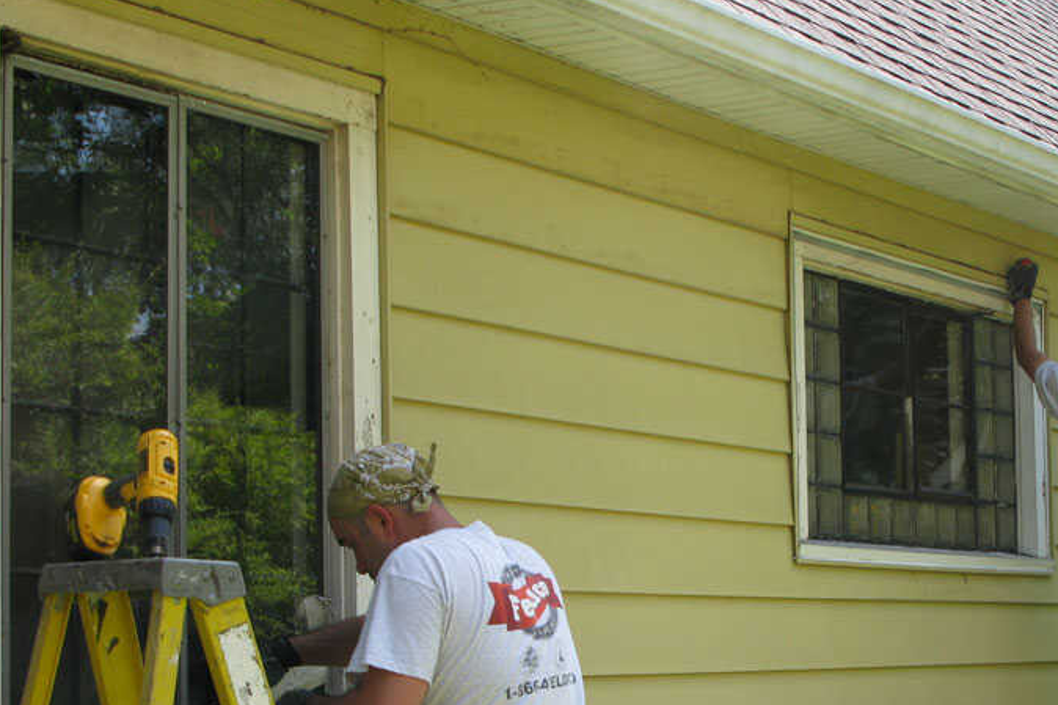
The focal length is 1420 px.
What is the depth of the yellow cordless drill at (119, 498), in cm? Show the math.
Opposite edges: (151, 428), (151, 557)
Real size: about 23.4 cm
Apparent size = 557 - 428 = 129 px
Depth = focal length * real size / apparent size = 1420 * 23.4 / 129 = 257.6 cm
